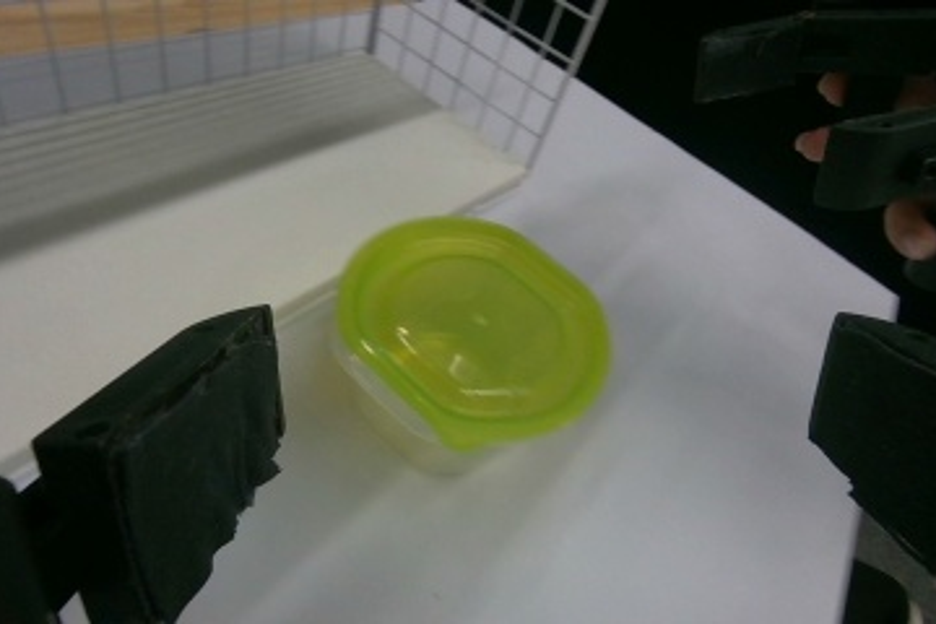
- object width the lime-green lid: 4.0 in
- the lime-green lid depth from viewpoint: 8.5 in
